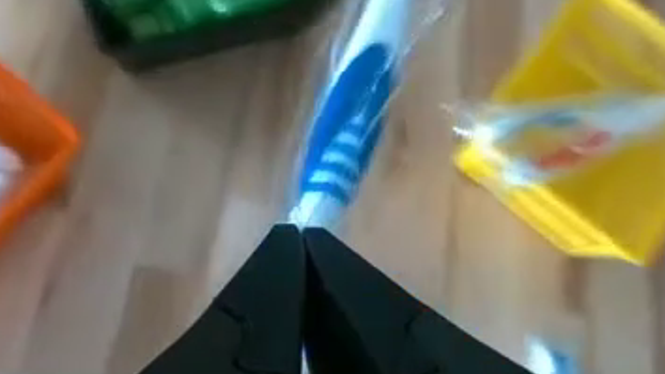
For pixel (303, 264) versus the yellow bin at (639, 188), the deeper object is the yellow bin at (639, 188).
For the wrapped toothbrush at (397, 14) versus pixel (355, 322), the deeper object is the wrapped toothbrush at (397, 14).
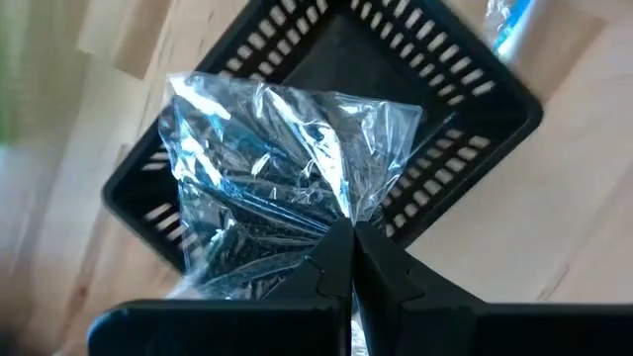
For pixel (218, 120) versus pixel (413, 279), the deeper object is pixel (218, 120).
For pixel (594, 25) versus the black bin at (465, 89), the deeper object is pixel (594, 25).
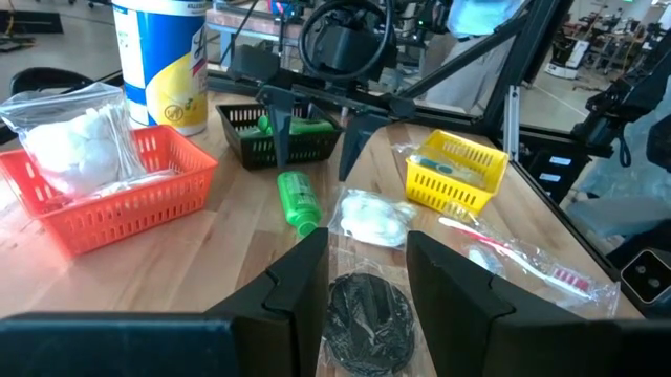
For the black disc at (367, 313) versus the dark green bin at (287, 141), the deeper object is the dark green bin.
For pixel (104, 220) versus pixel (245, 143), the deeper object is pixel (245, 143).
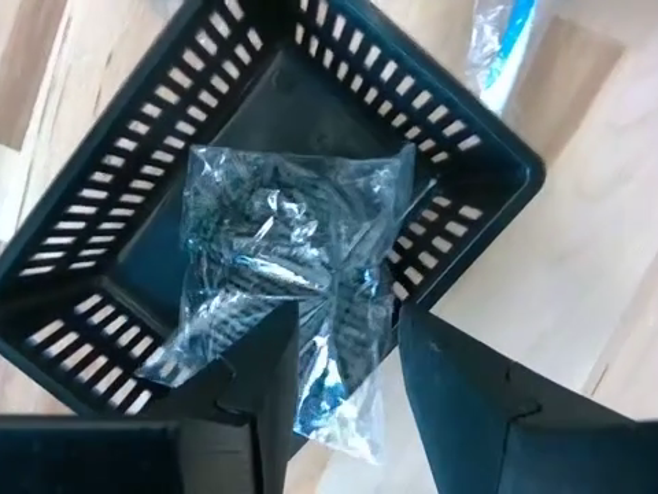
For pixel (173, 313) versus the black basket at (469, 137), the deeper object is pixel (173, 313).
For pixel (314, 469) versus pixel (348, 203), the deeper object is pixel (314, 469).
